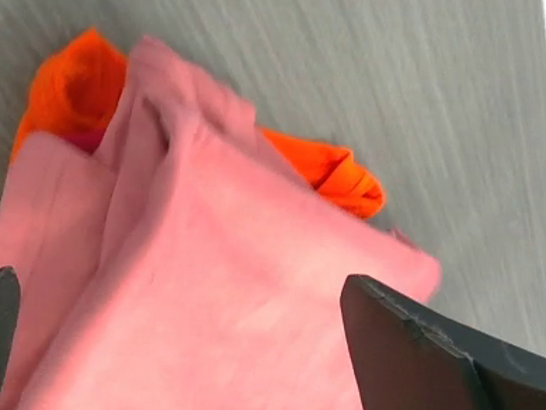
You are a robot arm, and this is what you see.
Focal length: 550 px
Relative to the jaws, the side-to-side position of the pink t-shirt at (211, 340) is 0.9 centimeters right.
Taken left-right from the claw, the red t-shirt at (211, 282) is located 0.9 centimeters right.
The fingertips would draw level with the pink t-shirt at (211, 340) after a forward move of 2.9 centimeters.
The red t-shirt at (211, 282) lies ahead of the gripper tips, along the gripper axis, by 4.3 centimeters.
